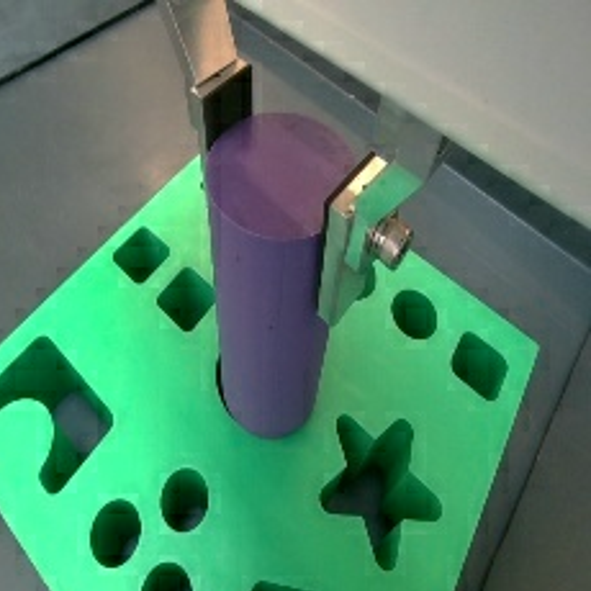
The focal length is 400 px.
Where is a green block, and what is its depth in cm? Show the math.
Location: (361, 525)
Edge pixels: (1, 347), (469, 545)
Size in pixels = sqrt((469 - 1)^2 + (545 - 347)^2) = 508 px
Real size: about 23.8 cm
Depth = focal length * real size / size in pixels = 400 * 23.8 / 508 = 18.7 cm
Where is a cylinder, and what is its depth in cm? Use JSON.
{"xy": [271, 178], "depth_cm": 12.6}
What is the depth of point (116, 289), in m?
0.226
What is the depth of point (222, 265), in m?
0.134
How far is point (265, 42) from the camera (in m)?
0.444
